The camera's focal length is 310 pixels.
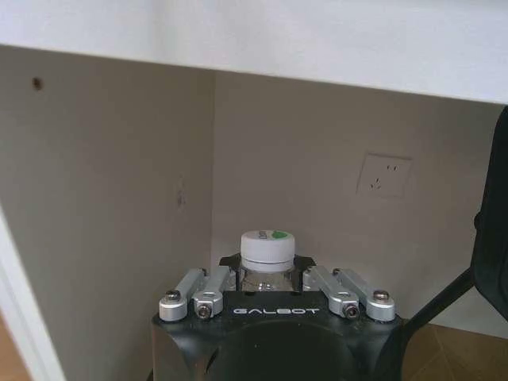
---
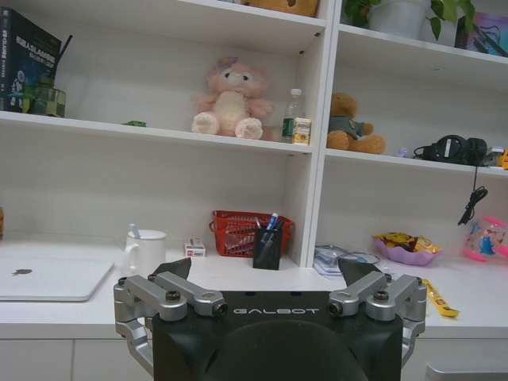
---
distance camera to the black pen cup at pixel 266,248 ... 33.2in.
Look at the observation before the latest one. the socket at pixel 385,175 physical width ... 3.4in.
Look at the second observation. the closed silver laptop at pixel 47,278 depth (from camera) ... 24.0in.
